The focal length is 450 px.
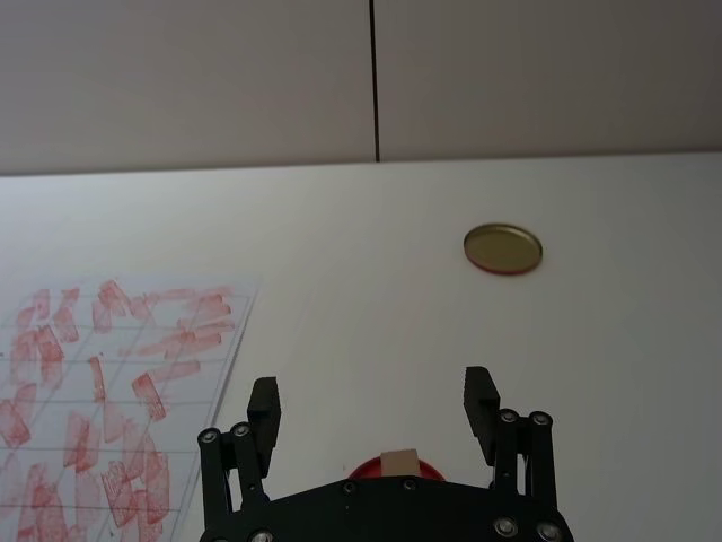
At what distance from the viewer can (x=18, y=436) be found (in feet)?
0.96

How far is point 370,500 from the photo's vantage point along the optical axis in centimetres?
10.5

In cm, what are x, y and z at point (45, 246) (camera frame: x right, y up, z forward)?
(-31.3, 2.4, 43.2)

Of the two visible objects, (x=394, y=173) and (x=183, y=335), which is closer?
(x=183, y=335)

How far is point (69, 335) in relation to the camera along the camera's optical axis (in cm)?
35.4

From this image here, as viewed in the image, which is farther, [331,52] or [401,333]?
[331,52]

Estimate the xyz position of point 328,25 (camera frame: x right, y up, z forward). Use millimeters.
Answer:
(-35, 248, 445)

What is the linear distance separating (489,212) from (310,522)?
0.39m

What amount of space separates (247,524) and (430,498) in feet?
0.14

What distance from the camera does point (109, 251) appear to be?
0.42 meters

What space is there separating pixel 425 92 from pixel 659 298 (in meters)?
0.30

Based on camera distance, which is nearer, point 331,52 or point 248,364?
point 248,364

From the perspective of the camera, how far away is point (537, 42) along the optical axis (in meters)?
0.45

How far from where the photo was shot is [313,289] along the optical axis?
14.96 inches

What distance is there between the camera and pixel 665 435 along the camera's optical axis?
27.7 centimetres

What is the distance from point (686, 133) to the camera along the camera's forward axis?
497mm

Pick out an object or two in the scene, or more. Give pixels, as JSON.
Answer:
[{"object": "stamp", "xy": [398, 462]}]

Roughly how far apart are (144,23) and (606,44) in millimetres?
470
